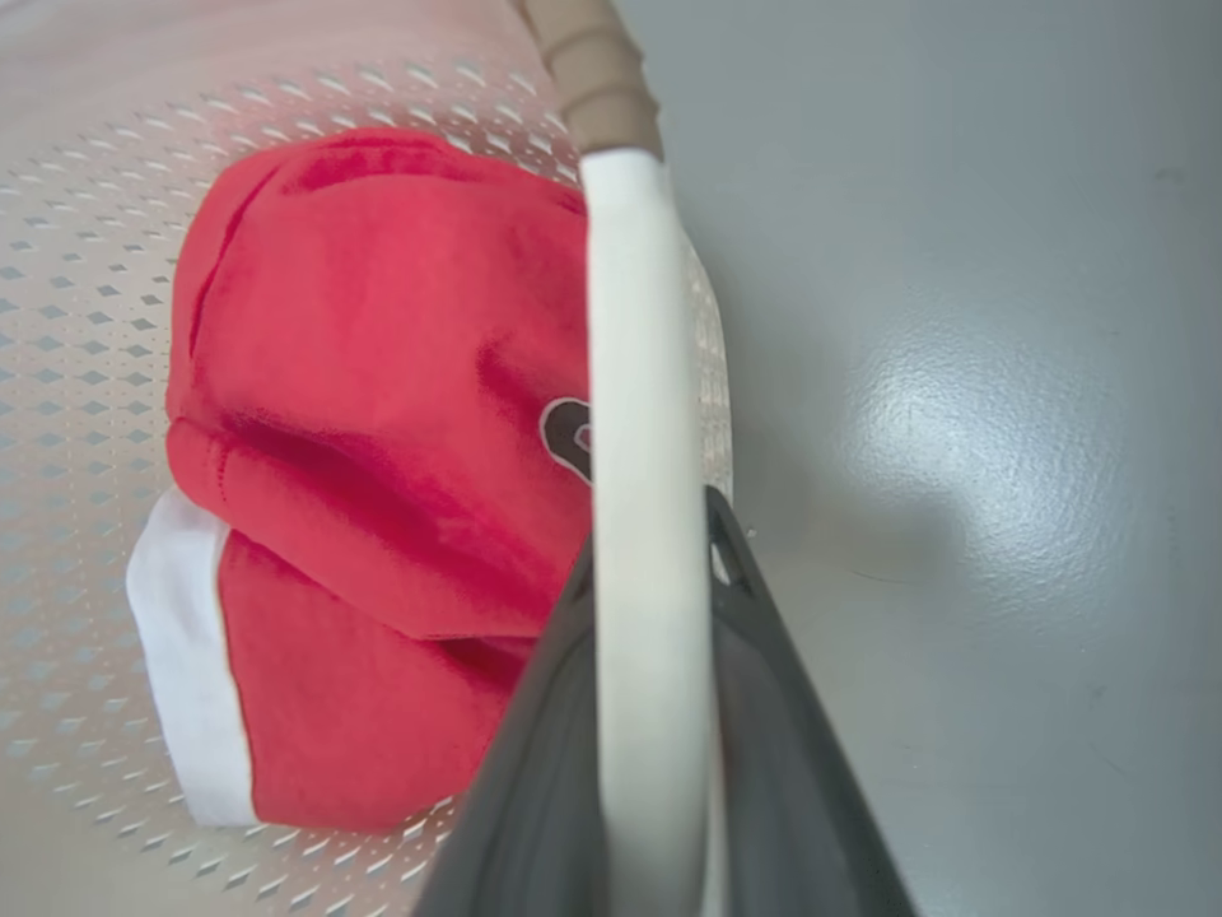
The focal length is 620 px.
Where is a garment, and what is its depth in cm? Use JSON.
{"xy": [363, 536], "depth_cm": 14.9}
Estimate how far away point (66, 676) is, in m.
0.208
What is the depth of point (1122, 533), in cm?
17.6
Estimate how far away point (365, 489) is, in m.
0.155
